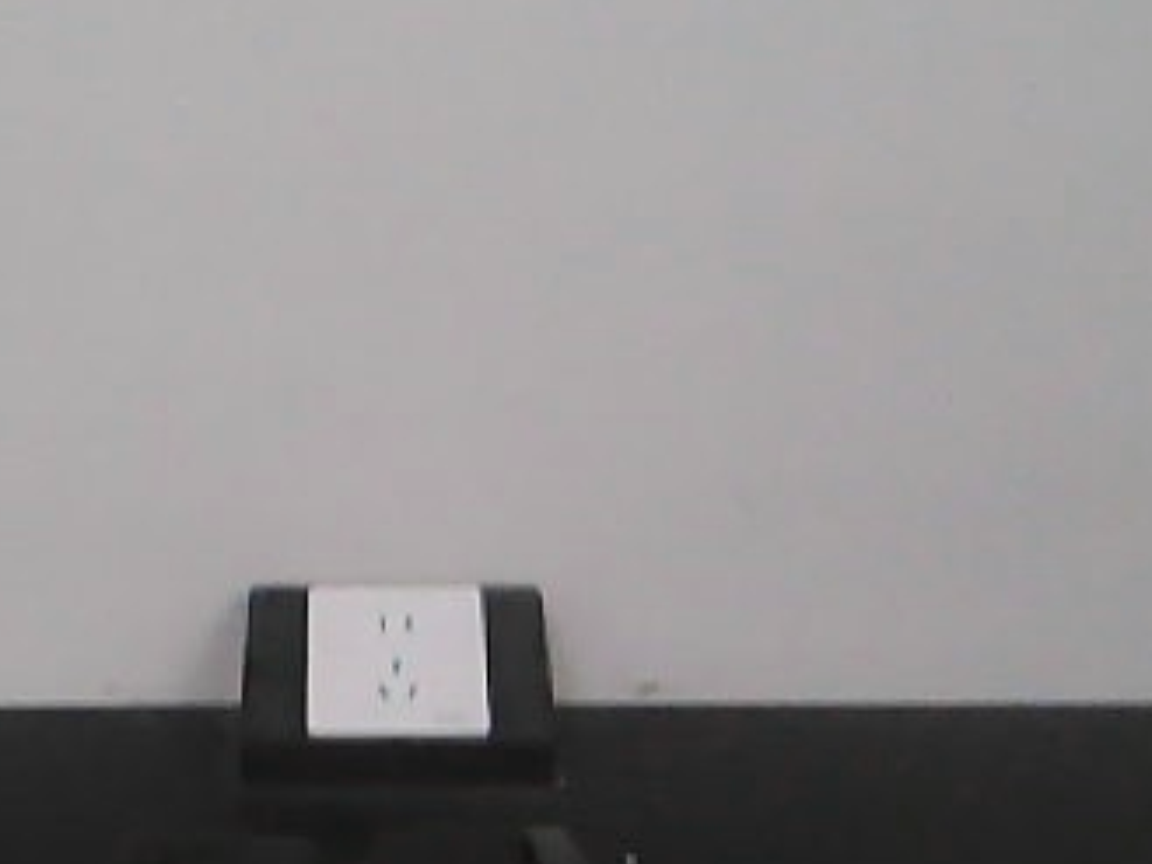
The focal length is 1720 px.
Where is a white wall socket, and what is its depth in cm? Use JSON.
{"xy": [393, 655], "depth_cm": 82.4}
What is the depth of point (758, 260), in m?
0.810
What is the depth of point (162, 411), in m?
0.835
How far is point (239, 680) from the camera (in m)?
0.883
